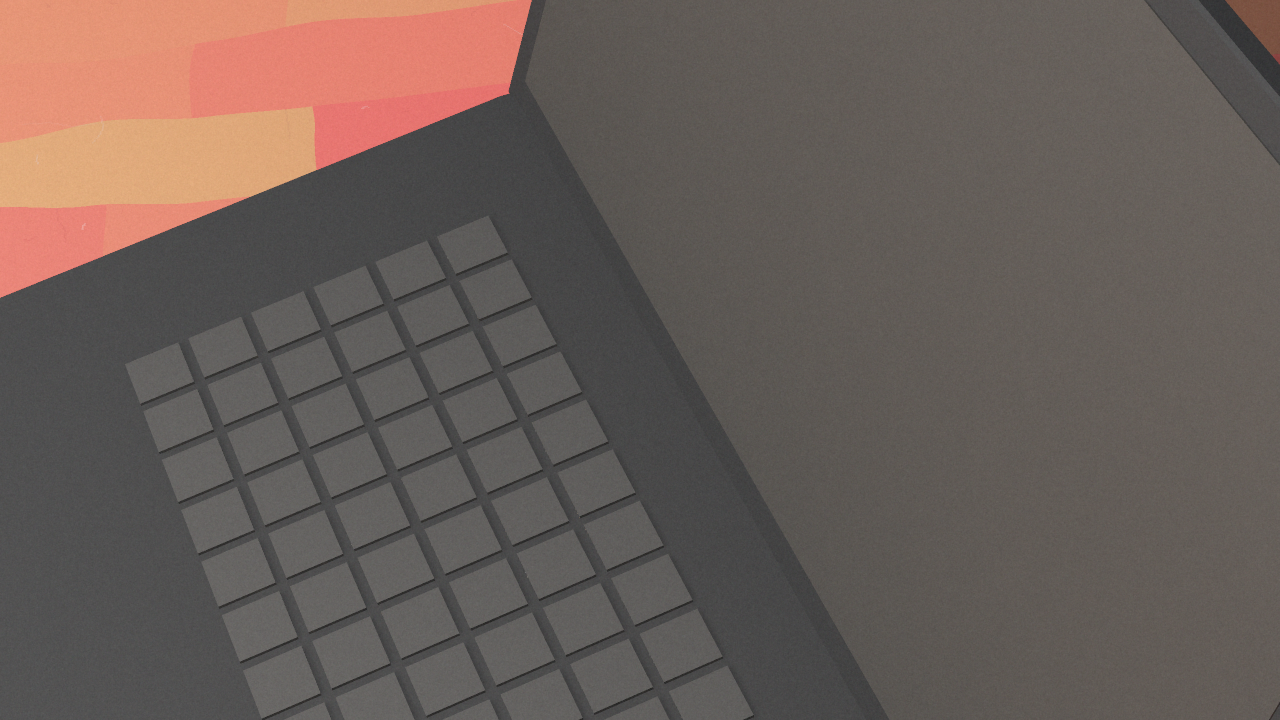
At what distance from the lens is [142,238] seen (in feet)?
2.680

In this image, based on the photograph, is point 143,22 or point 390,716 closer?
point 390,716

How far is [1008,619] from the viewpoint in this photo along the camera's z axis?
0.602 m

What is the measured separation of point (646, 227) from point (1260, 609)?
26.3 cm

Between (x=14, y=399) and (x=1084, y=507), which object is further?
(x=14, y=399)

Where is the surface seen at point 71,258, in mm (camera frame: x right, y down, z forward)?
(-170, -30, 816)

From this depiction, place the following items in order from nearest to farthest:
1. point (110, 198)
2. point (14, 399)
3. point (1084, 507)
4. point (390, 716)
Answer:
point (1084, 507)
point (390, 716)
point (14, 399)
point (110, 198)

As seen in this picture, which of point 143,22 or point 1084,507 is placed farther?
point 143,22

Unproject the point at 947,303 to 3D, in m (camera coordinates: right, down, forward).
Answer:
(0.069, -0.013, 0.611)

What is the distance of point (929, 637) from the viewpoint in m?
0.633

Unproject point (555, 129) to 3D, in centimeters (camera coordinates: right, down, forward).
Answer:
(-2.4, -6.7, 78.9)

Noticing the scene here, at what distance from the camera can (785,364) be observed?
2.233 feet

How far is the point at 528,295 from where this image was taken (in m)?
0.763

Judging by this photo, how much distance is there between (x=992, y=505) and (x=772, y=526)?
0.343 feet

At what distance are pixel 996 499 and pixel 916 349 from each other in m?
0.043

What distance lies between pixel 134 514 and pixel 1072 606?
27.7 centimetres

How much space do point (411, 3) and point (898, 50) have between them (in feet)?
0.924

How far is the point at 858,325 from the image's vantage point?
64.7 cm

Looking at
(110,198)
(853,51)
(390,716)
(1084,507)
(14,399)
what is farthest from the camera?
(110,198)

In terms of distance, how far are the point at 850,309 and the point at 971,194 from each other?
0.062m

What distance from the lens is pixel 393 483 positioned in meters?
0.730

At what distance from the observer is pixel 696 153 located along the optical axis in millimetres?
712

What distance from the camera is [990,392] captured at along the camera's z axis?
1.964ft
